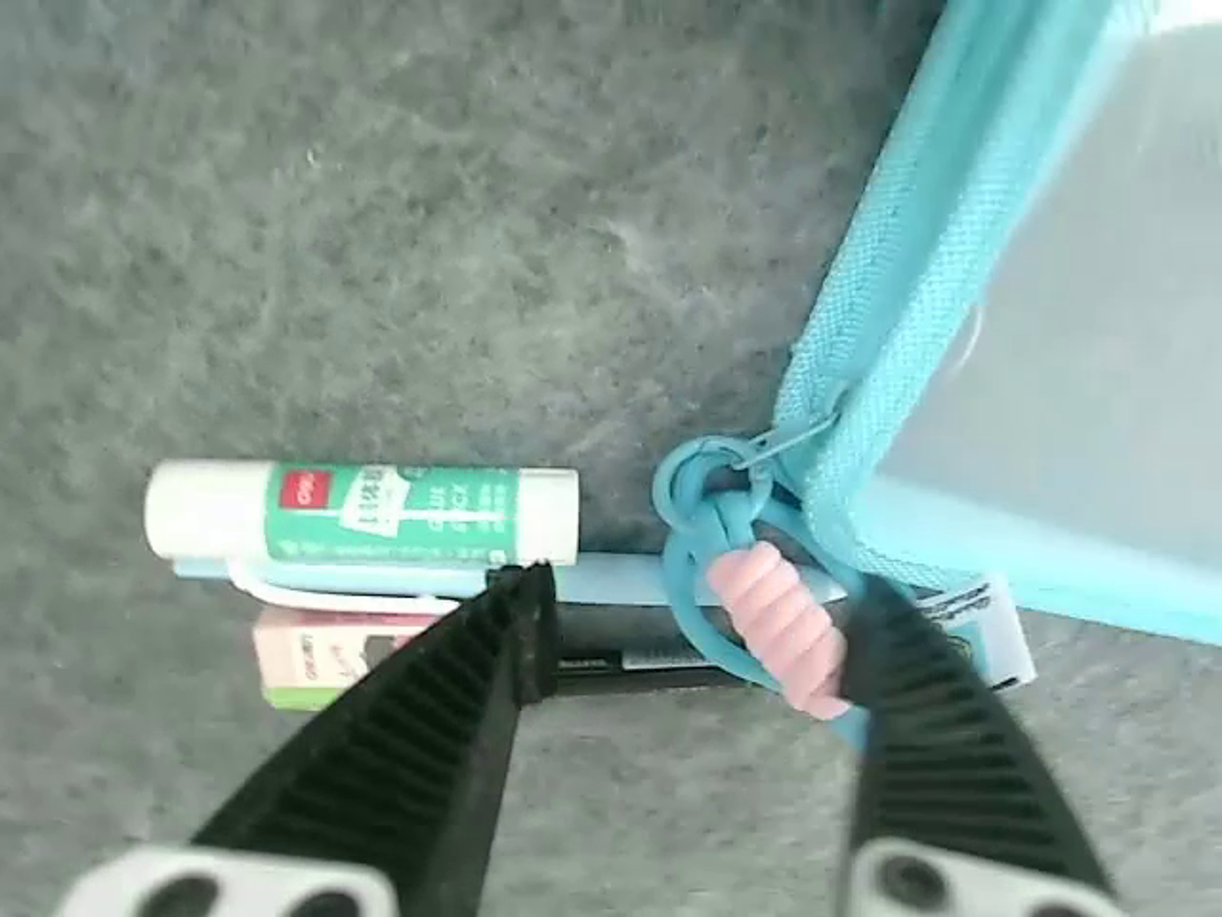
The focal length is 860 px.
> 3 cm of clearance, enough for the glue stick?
Yes
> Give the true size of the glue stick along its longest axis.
Approximately 8 cm.
